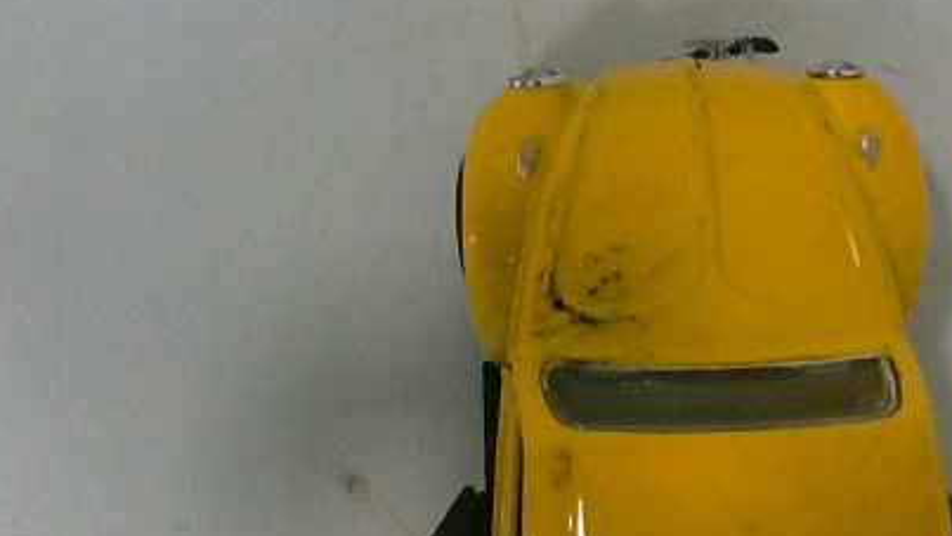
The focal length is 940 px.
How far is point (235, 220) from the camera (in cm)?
11.4
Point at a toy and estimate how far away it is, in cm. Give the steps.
Pixel: (712, 499)
Edges: (494, 463), (938, 440)
Size in the image = sqrt((938 - 494)^2 + (463 - 440)^2) = 445 px
True size ≈ 3.9 cm
Distance = focal length * true size / size in the image = 940 * 3.9 / 445 = 8.2 cm
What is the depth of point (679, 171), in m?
0.090
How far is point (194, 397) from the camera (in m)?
0.111
